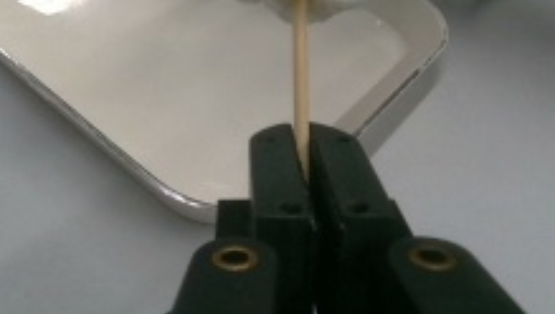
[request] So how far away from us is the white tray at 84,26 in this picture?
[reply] 19.7 cm
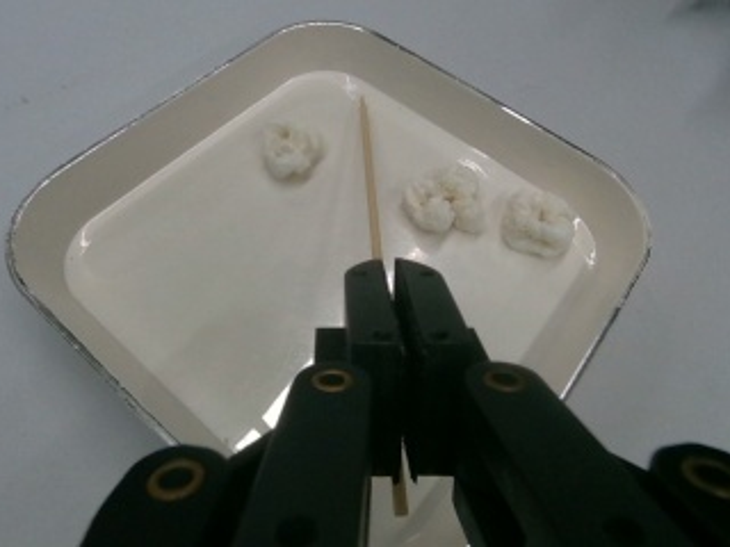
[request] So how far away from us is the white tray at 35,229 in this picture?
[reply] 13.7 cm
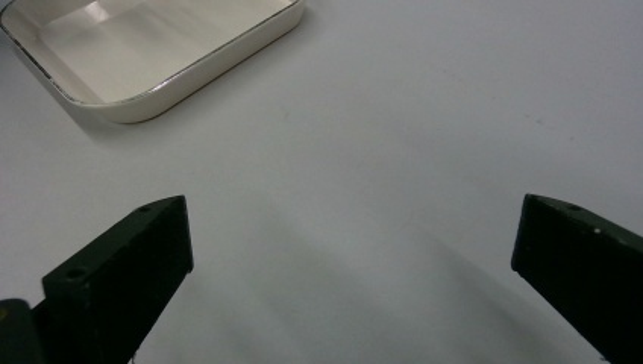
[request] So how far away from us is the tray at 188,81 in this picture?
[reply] 16.1 cm
